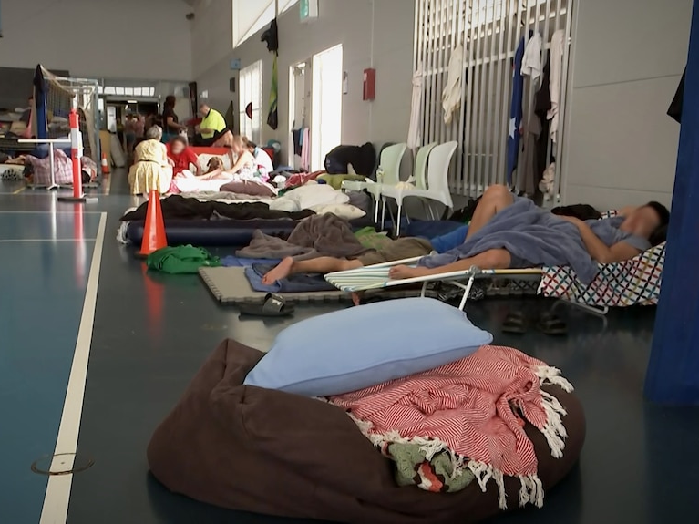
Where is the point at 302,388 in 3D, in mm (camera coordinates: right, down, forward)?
(-123, 327, 1768)

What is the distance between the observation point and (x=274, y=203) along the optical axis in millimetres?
6741

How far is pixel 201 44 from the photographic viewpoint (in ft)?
62.5

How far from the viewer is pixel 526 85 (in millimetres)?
5423

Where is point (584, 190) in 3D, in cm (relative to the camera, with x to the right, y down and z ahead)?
(166, -50, 487)

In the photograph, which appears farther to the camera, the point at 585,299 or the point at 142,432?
the point at 585,299

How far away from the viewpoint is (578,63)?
4.86 metres

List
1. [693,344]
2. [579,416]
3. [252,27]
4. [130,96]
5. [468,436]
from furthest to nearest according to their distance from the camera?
[130,96]
[252,27]
[693,344]
[579,416]
[468,436]

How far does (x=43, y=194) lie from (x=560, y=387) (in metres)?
9.09

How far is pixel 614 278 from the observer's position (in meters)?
3.78

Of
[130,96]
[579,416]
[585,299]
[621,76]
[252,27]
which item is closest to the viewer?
[579,416]

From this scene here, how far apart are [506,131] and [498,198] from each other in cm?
171

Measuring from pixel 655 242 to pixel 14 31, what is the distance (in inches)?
752

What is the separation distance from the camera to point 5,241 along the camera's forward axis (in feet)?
17.9

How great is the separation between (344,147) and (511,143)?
334cm

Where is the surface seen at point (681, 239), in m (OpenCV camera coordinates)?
(1.14, -0.08, 2.37)

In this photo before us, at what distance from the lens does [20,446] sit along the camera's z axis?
6.36ft

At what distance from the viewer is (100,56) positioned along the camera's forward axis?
761 inches

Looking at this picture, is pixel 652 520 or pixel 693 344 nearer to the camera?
pixel 652 520

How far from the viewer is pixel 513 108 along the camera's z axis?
5.45 m

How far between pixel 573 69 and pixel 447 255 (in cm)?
197

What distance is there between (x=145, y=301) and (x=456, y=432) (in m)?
2.44

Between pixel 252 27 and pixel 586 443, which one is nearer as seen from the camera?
pixel 586 443
